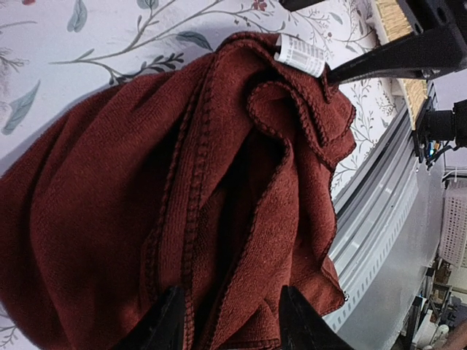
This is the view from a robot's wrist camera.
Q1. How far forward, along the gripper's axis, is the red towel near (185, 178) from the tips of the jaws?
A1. 1.1 inches

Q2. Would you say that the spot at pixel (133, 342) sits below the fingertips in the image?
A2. yes

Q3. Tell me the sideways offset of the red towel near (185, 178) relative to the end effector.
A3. 0.8 inches left

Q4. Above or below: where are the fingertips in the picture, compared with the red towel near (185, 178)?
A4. below

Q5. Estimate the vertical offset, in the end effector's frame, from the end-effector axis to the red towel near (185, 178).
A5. 1.6 inches up

